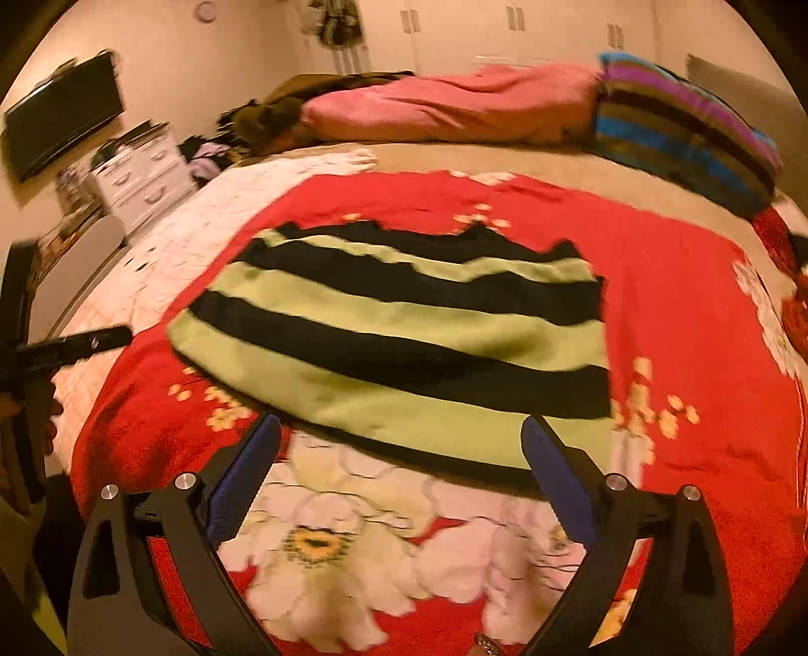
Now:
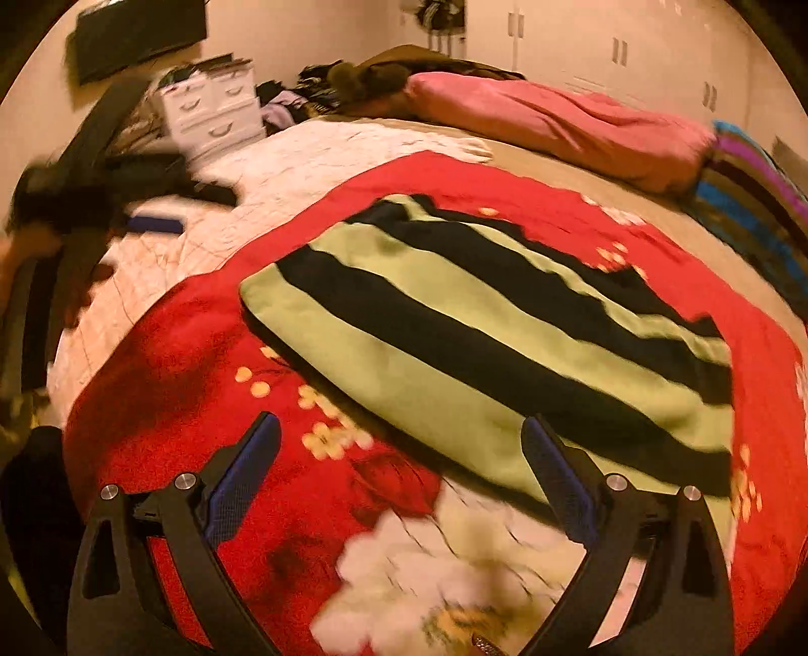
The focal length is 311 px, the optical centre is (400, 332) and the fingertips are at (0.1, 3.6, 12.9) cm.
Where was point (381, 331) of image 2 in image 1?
[254, 339]
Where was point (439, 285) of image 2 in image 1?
[282, 293]
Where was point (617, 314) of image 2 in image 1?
[436, 269]
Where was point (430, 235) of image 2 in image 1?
[276, 257]
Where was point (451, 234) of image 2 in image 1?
[290, 251]
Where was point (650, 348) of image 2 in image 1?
[477, 290]
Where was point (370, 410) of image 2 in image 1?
[258, 399]
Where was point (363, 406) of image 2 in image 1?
[252, 397]
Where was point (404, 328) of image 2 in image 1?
[267, 333]
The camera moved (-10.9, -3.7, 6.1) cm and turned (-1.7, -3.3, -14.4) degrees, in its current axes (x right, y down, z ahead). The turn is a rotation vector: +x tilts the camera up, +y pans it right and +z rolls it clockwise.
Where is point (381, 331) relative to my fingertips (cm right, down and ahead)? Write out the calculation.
In image 1: (254, 339)
Lens distortion: too large to triangulate
Estimated depth: about 19.8 cm
Right of the camera = (x - centre x) * depth / focal length = (381 - 400) * 19.8 / 311 = -1.2 cm
Down from the camera = (y - centre y) * depth / focal length = (331 - 332) * 19.8 / 311 = -0.1 cm
From the fingertips = (right, down, depth) - fingertips = (-1.2, -0.1, 19.8) - (0.1, 3.6, 12.9) = (-1.3, -3.7, 6.9) cm
Between the fingers? no
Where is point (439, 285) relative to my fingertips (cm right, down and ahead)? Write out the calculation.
In image 1: (282, 293)
Lens distortion: too large to triangulate
Estimated depth: about 21.3 cm
Right of the camera = (x - centre x) * depth / focal length = (439 - 400) * 21.3 / 311 = 2.7 cm
Down from the camera = (y - centre y) * depth / focal length = (285 - 332) * 21.3 / 311 = -3.2 cm
From the fingertips = (right, down, depth) - fingertips = (2.7, -3.2, 21.3) - (0.1, 3.6, 12.9) = (2.6, -6.8, 8.4) cm
Between the fingers? no
